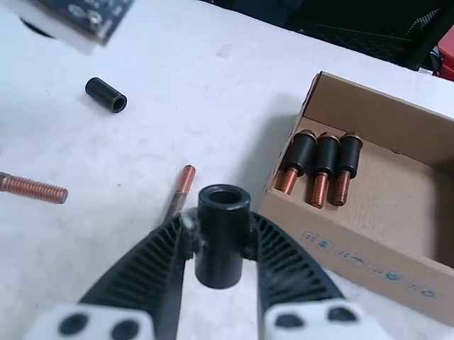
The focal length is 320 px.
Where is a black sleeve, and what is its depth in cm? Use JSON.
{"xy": [221, 241], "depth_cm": 11.9}
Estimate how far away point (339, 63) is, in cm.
35.6
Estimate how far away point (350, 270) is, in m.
0.20
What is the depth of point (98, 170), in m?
0.24
